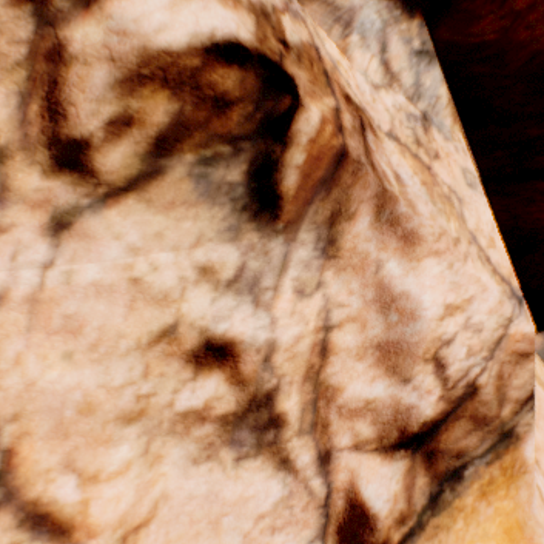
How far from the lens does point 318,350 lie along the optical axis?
4.73 meters

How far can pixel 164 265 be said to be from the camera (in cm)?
425

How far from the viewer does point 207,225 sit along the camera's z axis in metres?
4.23

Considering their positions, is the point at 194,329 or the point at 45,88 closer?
the point at 45,88

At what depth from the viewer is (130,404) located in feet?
14.1

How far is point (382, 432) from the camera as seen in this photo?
506cm

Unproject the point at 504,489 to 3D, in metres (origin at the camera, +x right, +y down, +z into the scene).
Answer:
(2.72, 2.53, 5.37)

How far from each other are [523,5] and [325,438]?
5298mm

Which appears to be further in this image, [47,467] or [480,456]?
[480,456]

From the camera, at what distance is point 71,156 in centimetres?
367

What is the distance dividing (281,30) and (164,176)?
1.67 meters

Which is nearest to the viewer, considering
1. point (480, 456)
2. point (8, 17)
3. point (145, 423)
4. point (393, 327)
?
point (8, 17)

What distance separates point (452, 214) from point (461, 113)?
2.44 m

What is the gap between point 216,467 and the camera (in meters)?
4.67

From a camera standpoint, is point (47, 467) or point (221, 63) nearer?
point (221, 63)

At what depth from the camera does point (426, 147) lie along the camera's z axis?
5.42m

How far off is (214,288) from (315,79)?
206 centimetres

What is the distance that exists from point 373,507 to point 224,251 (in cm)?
322

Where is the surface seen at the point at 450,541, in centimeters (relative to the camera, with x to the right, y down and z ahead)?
(204, 306, 531)

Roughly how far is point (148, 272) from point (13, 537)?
7.20ft

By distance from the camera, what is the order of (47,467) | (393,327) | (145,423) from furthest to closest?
(393,327) > (145,423) > (47,467)

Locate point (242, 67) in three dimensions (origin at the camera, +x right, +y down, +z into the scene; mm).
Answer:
(-185, -1483, 3662)

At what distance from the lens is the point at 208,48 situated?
11.9ft
